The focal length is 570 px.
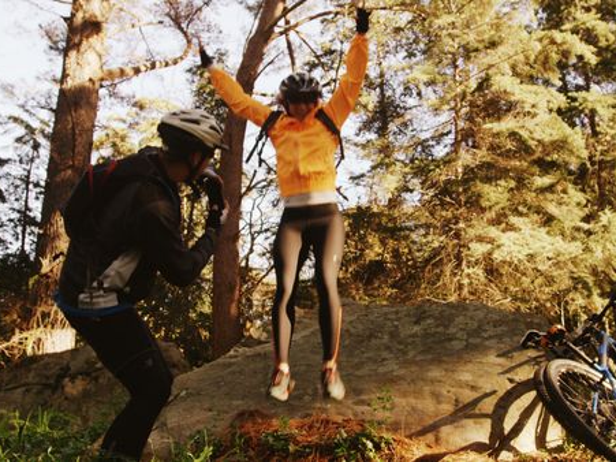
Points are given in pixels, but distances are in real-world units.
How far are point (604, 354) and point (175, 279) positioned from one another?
2837mm

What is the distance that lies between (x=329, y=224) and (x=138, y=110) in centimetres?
1705

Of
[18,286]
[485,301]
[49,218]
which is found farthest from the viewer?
[18,286]

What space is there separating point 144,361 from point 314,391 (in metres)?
1.68

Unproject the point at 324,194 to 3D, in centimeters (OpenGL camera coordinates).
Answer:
(12, 27, -426)

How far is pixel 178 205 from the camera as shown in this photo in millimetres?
3094

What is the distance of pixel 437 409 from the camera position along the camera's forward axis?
3973mm

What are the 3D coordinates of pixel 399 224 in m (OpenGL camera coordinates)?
(2.09, 0.14, -12.93)

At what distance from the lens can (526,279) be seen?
443 inches

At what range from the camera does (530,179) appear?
12.7m

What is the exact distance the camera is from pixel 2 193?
18989 millimetres

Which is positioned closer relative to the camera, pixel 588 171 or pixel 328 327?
pixel 328 327

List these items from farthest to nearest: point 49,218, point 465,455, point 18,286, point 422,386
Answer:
point 18,286 → point 49,218 → point 422,386 → point 465,455

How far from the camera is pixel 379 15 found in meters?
13.6

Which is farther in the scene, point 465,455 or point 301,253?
point 301,253

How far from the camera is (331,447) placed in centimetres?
341

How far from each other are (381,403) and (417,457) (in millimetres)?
661

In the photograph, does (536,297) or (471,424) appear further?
(536,297)

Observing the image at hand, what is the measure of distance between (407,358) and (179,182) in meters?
2.54

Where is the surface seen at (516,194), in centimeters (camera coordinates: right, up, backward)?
(470, 82, -1254)

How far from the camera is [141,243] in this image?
2.93 meters

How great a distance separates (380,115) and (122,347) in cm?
1402

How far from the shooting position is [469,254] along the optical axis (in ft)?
37.9
